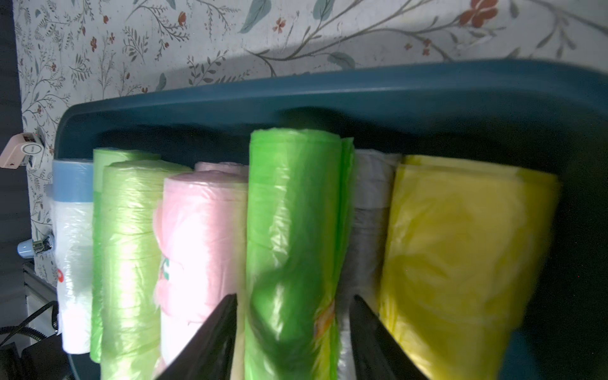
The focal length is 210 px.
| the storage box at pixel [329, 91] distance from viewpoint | 7.9 cm. |
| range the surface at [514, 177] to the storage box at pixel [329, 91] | 7.3 cm. |
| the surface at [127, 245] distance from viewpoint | 12.0 cm. |
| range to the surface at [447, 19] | 12.0 cm. |
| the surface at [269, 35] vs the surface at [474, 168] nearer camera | The surface at [474, 168]. |
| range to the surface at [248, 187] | 9.7 cm. |
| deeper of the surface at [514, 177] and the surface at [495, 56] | The surface at [495, 56]. |
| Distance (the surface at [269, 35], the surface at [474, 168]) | 16.2 cm. |
